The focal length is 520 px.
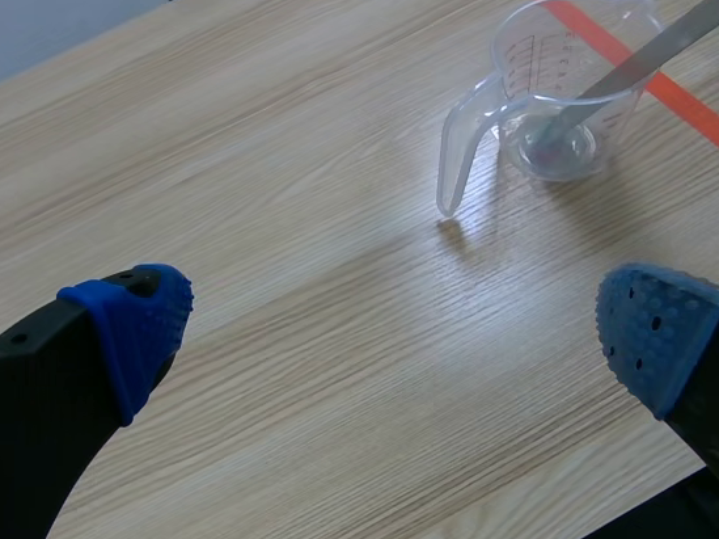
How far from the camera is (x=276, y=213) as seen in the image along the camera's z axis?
37.8 cm

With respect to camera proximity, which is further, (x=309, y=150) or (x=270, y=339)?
(x=309, y=150)

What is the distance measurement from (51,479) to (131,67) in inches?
20.06

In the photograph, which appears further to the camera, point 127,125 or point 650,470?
point 127,125

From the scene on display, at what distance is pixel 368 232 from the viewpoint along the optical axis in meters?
0.35

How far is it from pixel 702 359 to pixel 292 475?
247 millimetres

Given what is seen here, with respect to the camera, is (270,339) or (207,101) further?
(207,101)

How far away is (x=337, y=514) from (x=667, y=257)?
24.2 centimetres

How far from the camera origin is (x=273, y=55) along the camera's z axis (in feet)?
1.53

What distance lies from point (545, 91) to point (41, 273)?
0.40 metres

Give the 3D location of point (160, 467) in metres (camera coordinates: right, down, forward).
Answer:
(-0.118, 0.118, 0.304)

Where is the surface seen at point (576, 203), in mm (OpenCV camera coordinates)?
(142, -43, 336)

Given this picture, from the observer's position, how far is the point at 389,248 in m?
0.35

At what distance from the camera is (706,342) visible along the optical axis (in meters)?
0.08

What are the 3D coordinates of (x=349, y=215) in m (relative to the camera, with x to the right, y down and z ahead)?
(-0.007, -0.038, 0.365)

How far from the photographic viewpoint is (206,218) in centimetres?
38.9

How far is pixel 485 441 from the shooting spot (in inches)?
10.98

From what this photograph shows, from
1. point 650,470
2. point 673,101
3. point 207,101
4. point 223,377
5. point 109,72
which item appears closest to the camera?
point 650,470

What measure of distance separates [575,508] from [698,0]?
38.9 centimetres

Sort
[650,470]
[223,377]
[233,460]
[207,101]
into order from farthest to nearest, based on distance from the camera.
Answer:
1. [207,101]
2. [223,377]
3. [233,460]
4. [650,470]

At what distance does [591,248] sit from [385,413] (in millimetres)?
162

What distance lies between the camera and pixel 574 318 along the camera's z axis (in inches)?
11.87

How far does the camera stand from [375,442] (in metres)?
0.29
